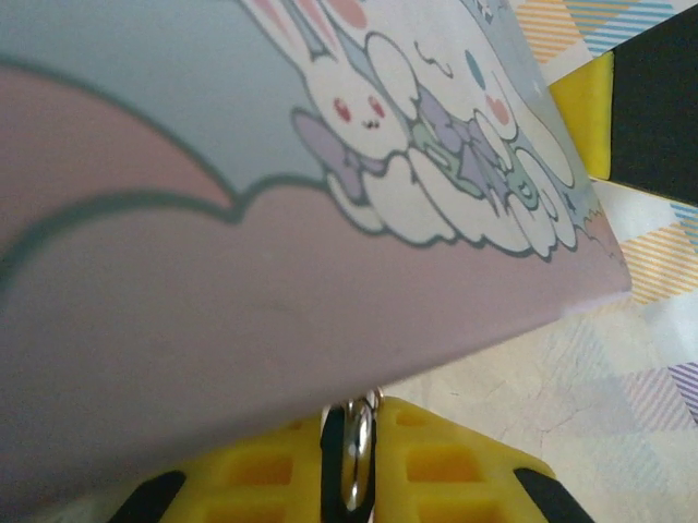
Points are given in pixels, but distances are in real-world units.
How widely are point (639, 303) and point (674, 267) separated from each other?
0.062 m

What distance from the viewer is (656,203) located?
0.539 m

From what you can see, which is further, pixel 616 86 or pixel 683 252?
pixel 683 252

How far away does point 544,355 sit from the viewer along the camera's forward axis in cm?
24.8

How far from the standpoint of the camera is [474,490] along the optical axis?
0.057m

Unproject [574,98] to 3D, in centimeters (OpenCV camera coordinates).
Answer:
(6.7, -4.8, 12.3)

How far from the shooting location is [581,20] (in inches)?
21.60

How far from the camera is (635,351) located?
1.378ft

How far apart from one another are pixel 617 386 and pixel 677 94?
291mm

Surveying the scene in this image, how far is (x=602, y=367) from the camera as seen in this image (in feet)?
1.054

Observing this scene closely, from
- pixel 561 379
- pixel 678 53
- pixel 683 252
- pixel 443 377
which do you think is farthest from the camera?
pixel 683 252

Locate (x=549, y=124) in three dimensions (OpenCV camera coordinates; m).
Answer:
(0.060, -0.040, 0.124)

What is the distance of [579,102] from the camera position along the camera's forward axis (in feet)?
0.402

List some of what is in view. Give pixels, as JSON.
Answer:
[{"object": "tin", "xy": [219, 327]}]

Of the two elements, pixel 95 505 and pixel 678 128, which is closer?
pixel 95 505

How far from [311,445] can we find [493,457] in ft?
0.095

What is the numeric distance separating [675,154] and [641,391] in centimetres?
35.3

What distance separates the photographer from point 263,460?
0.228 ft
